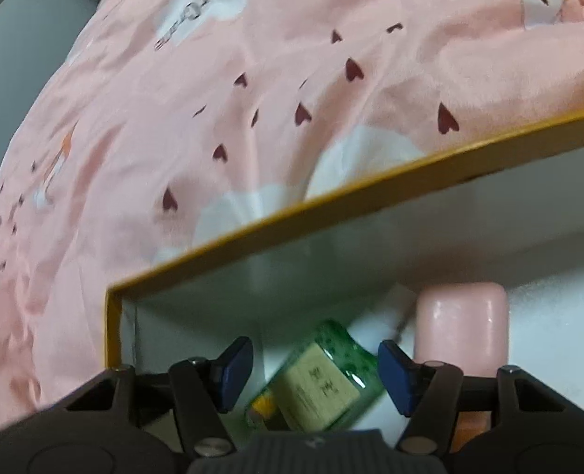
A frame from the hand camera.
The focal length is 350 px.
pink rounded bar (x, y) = (x=462, y=327)
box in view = Y.
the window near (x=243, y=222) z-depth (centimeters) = Not visible.
